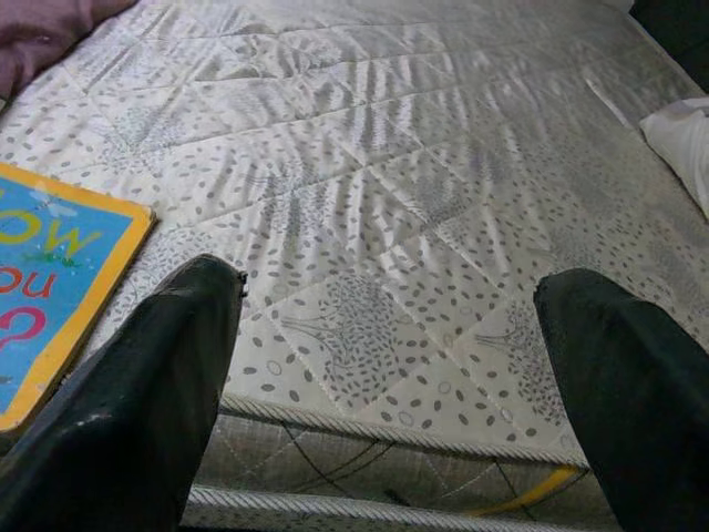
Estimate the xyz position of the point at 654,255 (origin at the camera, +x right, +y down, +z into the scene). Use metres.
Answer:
(0.353, -0.009, 0.526)

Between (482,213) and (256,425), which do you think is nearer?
(256,425)

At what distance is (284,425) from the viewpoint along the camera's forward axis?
0.931ft

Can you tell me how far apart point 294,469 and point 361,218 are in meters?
0.223

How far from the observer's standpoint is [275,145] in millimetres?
457

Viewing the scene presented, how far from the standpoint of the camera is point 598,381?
3.08 inches

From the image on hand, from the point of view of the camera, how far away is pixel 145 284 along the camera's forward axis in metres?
0.319

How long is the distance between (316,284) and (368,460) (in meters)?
0.135

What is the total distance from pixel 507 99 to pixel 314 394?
1.913 feet

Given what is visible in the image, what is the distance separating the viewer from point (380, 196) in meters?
0.449

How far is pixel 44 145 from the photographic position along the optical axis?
1.230 ft

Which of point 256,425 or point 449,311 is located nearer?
point 256,425

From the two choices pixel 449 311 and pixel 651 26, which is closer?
pixel 449 311

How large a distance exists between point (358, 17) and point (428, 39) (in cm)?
12.3

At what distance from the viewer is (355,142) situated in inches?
19.61

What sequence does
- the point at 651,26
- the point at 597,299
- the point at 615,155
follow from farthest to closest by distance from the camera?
the point at 651,26 > the point at 615,155 > the point at 597,299

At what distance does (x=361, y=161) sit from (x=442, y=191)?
0.305 feet

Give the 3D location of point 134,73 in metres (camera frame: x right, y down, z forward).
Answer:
(-0.233, -0.200, 0.472)

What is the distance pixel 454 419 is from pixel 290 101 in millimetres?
388

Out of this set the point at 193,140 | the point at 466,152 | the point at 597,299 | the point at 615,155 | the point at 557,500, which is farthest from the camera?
the point at 615,155

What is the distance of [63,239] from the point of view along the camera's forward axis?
317 millimetres

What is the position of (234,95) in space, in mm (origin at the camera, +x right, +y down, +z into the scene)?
(-133, -184, 494)

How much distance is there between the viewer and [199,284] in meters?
0.081
